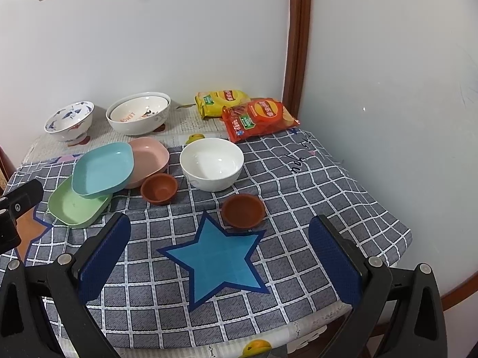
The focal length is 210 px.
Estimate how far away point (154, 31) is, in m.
0.545
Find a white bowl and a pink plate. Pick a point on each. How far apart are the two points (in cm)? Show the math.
White bowl: at (212, 163), depth: about 44.6 cm
Pink plate: at (151, 157), depth: about 47.9 cm
Offset across the image: about 14.6 cm
Depth offset = 47.9 - 44.6 = 3.3 cm
Straight-line distance = sqrt(offset across the image^2 + depth offset^2) = sqrt(14.6^2 + 3.3^2) = 15.0 cm
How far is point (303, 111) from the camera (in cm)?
74.4
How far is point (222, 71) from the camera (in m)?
0.680
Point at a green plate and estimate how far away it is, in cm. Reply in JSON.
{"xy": [75, 211], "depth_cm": 35.0}
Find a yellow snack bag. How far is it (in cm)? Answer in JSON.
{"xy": [210, 103], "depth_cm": 60.5}
